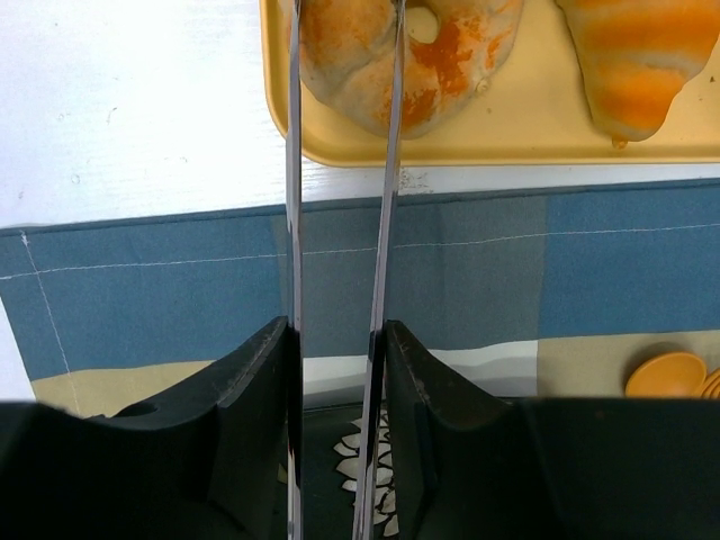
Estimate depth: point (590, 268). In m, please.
0.227 m
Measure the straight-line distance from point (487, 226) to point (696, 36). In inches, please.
4.2 in
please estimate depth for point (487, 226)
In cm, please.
22.1 cm
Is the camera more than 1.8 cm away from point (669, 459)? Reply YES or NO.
YES
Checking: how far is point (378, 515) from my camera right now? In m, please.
0.262 m
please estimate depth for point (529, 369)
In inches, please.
9.6 in
